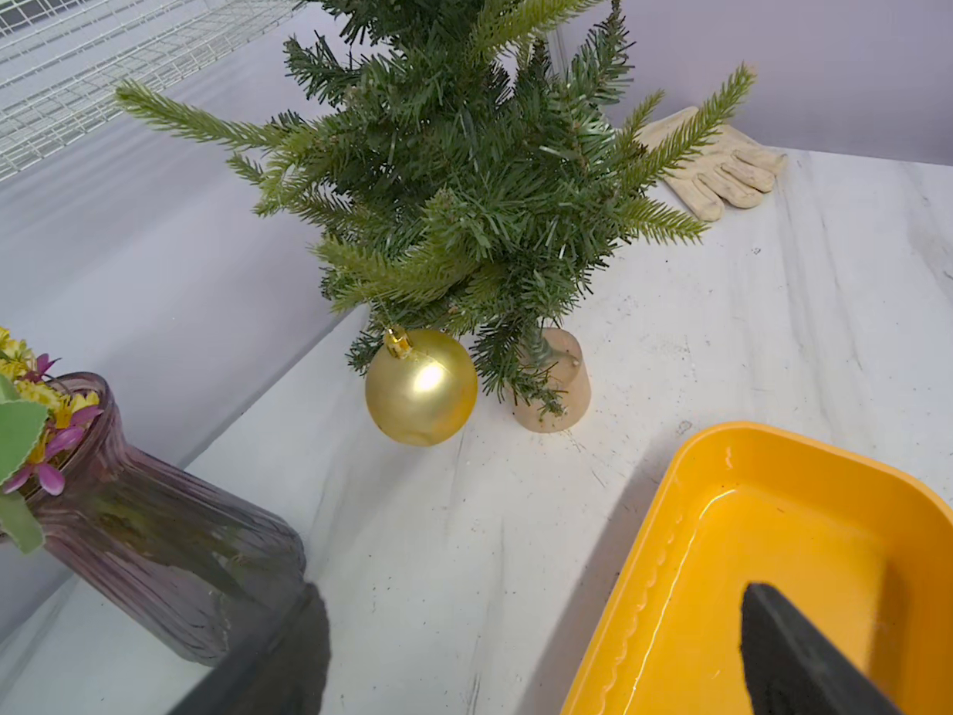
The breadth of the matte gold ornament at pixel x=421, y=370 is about 0.055 m.
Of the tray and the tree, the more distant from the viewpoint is the tray.
